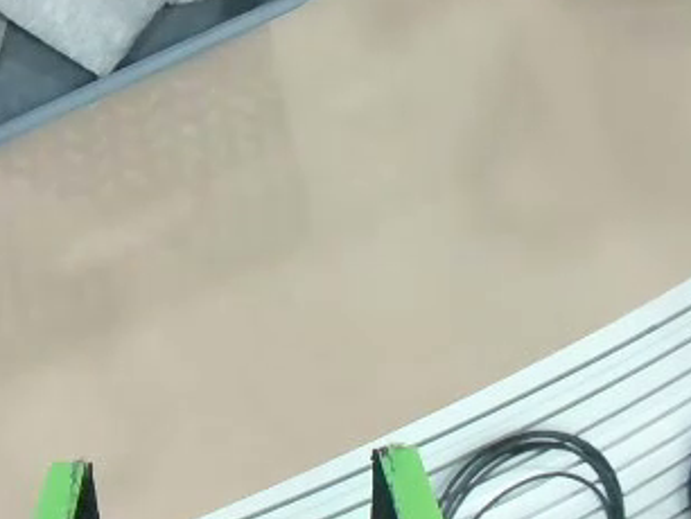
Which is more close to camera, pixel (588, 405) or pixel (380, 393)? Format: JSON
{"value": "pixel (380, 393)"}
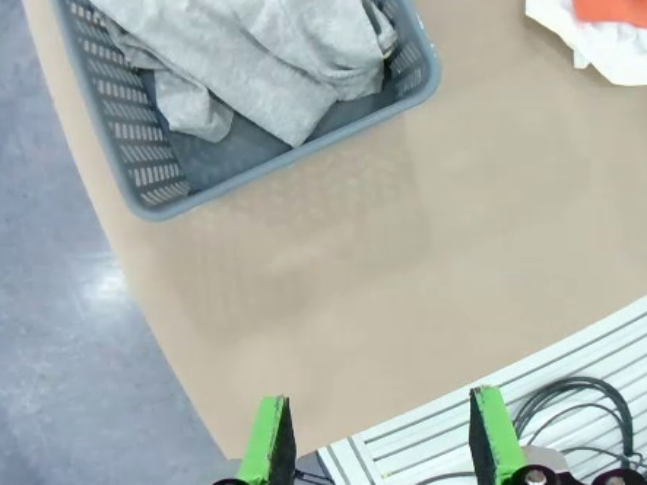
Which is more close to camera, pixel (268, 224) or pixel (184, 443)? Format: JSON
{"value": "pixel (268, 224)"}
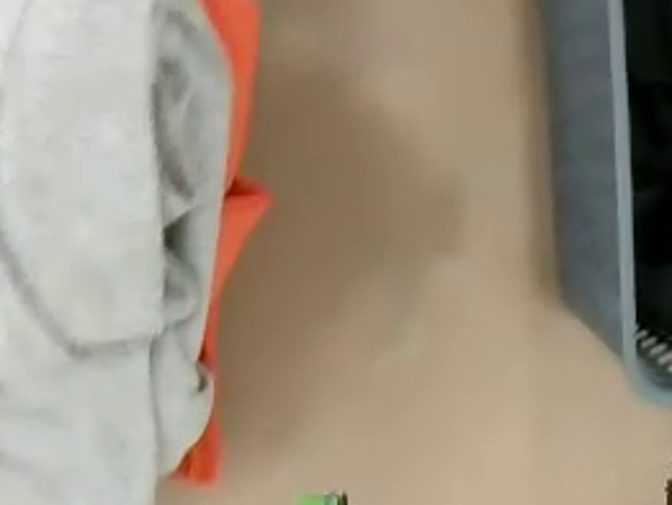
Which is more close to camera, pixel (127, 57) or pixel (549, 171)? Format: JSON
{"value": "pixel (127, 57)"}
